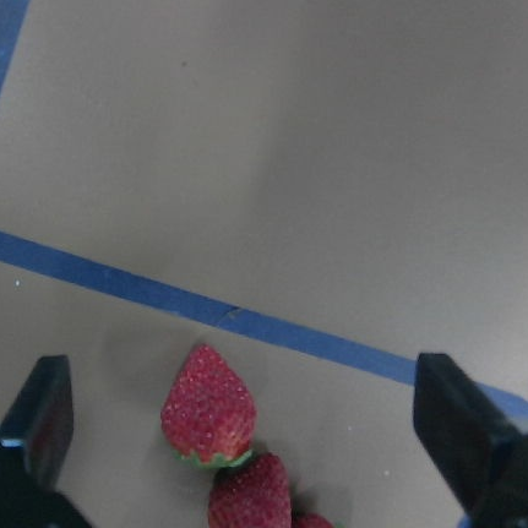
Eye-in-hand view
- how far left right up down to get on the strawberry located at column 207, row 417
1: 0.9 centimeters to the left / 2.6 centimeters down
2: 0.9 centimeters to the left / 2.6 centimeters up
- 1
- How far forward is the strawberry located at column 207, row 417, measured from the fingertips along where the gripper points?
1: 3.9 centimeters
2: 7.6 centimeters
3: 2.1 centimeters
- 3
